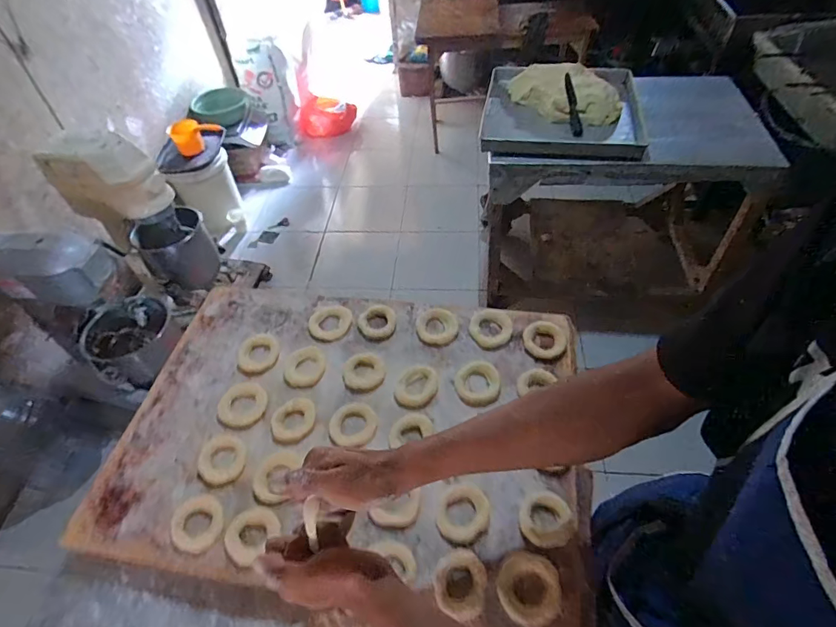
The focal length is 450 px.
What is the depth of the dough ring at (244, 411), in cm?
62.6
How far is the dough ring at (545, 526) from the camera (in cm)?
51.1
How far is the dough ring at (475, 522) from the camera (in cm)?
52.5
